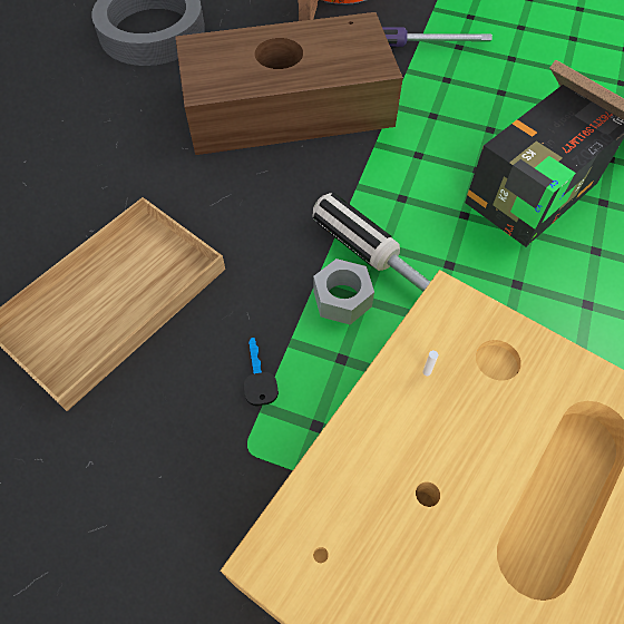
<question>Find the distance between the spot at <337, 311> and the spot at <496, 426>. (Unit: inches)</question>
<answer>5.5 inches</answer>
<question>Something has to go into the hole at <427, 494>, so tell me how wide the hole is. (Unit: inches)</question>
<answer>0.5 inches</answer>
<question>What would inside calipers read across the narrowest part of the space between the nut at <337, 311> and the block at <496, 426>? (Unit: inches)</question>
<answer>1.4 inches</answer>
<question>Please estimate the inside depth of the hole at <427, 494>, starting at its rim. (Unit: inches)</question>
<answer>0.8 inches</answer>
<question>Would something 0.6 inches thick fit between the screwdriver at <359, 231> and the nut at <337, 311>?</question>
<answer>no</answer>
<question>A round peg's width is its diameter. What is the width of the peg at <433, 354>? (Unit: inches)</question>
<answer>0.2 inches</answer>
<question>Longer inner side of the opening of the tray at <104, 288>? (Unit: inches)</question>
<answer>5.7 inches</answer>
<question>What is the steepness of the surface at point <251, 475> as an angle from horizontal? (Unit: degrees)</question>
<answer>0 deg</answer>
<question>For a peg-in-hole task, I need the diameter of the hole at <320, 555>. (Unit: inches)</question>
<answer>0.3 inches</answer>
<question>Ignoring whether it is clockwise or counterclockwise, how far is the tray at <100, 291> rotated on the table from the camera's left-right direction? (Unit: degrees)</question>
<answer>50 deg</answer>
